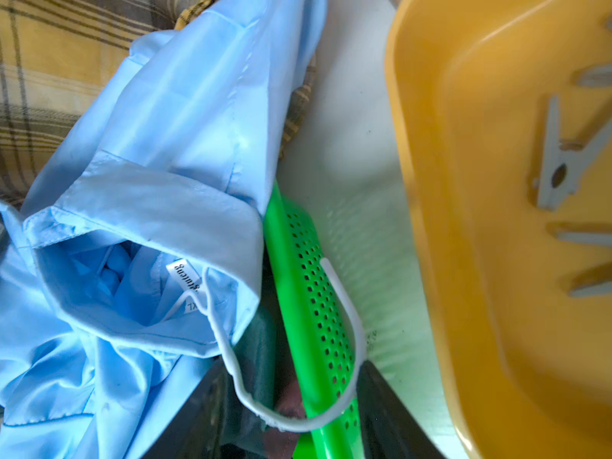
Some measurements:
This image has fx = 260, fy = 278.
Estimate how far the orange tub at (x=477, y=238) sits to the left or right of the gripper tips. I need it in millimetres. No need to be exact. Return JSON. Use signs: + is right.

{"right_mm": 112}

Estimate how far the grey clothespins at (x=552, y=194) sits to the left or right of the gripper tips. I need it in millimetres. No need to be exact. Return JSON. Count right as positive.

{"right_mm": 132}

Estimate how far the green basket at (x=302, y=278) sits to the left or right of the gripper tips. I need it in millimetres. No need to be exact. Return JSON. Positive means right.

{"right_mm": 6}

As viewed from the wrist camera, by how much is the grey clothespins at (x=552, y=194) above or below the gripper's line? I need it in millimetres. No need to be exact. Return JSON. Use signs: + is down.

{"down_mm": -43}

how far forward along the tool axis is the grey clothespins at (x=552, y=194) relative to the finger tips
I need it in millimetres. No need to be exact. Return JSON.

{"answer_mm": 61}

